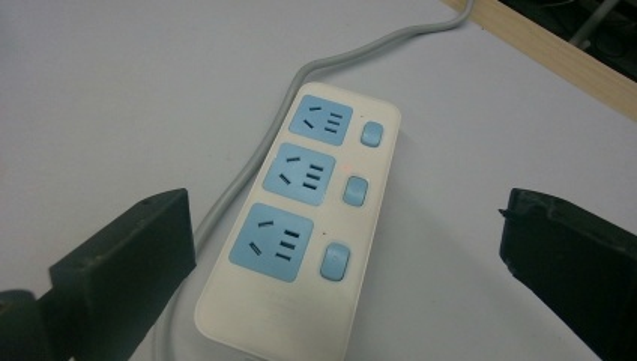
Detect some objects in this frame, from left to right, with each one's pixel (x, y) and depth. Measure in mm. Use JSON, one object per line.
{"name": "gray power cable", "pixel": [274, 128], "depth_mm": 219}
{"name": "white power strip", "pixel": [286, 282], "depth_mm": 153}

